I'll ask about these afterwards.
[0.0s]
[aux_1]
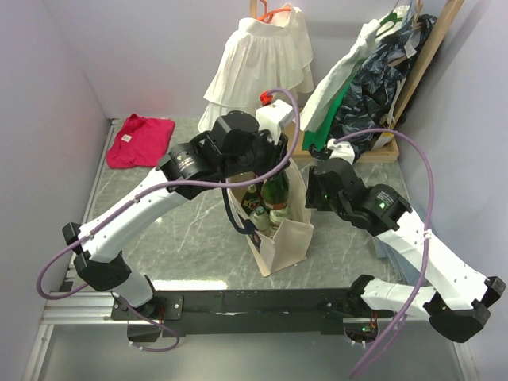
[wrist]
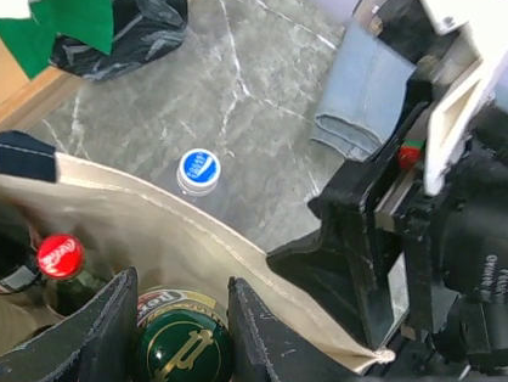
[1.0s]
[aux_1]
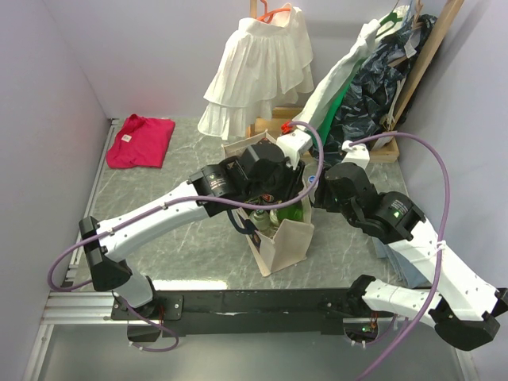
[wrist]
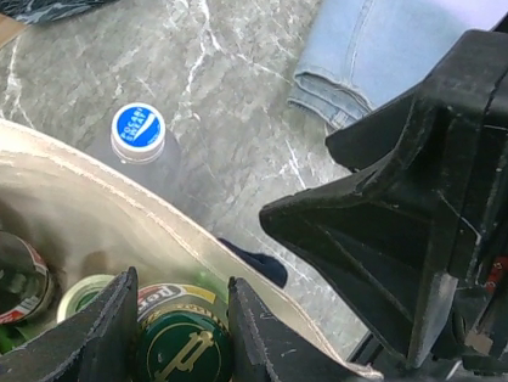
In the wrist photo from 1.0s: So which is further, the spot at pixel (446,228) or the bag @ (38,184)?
the bag @ (38,184)

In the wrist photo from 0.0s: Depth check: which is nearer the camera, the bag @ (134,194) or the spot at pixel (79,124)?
the bag @ (134,194)

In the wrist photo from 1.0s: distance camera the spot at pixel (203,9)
around 0.545 m

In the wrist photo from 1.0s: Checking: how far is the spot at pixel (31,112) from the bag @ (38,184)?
around 0.230 m

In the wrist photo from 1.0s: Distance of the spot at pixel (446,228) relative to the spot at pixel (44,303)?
around 0.300 m

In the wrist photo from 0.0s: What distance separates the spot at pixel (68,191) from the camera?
around 0.305 m

